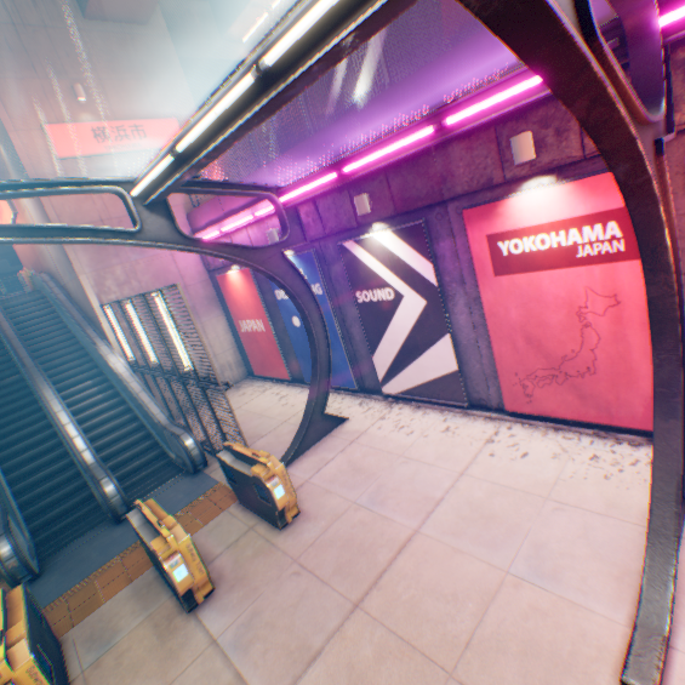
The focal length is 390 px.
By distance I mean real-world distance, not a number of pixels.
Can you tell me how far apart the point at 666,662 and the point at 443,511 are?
314 cm

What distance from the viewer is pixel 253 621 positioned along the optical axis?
585 centimetres

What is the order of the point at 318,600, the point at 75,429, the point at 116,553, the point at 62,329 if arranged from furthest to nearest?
the point at 62,329, the point at 75,429, the point at 116,553, the point at 318,600

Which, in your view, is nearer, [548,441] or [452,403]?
[548,441]

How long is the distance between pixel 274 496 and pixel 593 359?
19.9 ft

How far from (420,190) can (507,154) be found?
182 centimetres

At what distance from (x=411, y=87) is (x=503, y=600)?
27.1 feet

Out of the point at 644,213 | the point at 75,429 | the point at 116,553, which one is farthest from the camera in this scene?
the point at 75,429

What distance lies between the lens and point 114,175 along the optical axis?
13543 millimetres

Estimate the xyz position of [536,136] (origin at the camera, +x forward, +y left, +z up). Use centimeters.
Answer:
(592, -303, 322)

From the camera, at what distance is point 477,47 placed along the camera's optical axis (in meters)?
6.01

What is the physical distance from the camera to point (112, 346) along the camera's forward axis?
43.6 feet

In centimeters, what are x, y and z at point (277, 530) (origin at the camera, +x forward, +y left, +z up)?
(751, 124, -356)

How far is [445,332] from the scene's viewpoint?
860cm

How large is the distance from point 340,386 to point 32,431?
9230 millimetres

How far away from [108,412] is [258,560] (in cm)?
830

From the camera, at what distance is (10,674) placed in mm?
4810

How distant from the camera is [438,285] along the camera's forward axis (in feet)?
27.1

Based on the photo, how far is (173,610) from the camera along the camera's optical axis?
6.50m

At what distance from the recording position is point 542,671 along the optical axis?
13.8 feet

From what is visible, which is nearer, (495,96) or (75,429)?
(495,96)

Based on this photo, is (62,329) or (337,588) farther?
(62,329)

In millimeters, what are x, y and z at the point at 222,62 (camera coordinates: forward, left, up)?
(16580, 5212, 12214)
